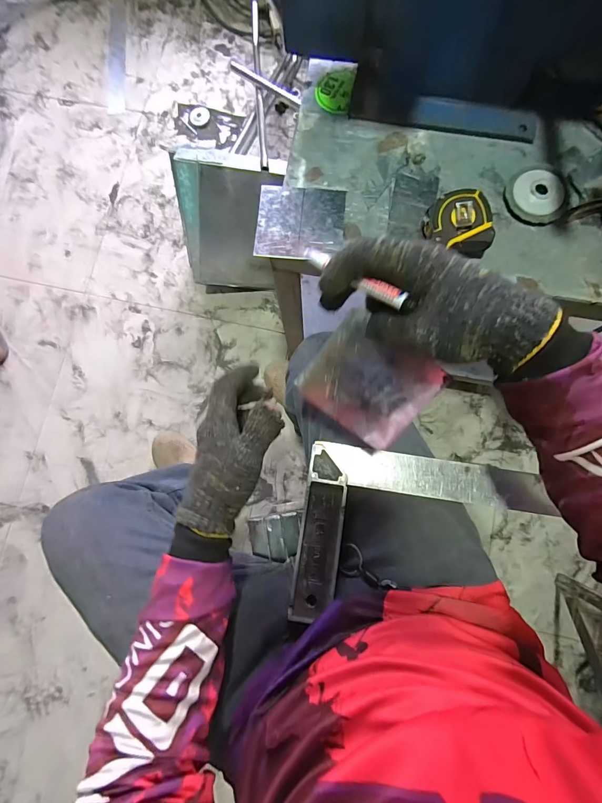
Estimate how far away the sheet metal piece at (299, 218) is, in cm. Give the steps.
Opposite edges: (256, 223), (344, 223)
Real size ≈ 11.1 cm
Apparent size = 344 − 256 = 88 px
Focal length ≈ 370 px
Depth = focal length × real size ÷ apparent size = 370 × 11.1 ÷ 88 = 46.7 cm
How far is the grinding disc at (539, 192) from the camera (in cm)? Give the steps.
Opposite edges: (503, 196), (567, 196)
Real size ≈ 8.0 cm
Apparent size = 567 − 503 = 64 px
Depth = focal length × real size ÷ apparent size = 370 × 8.0 ÷ 64 = 46.2 cm
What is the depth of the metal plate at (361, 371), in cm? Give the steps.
Opposite edges: (322, 346), (417, 417)
Real size ≈ 11.1 cm
Apparent size = √((417 − 322)² + (417 − 346)²) = 119 px
Depth = focal length × real size ÷ apparent size = 370 × 11.1 ÷ 119 = 34.5 cm
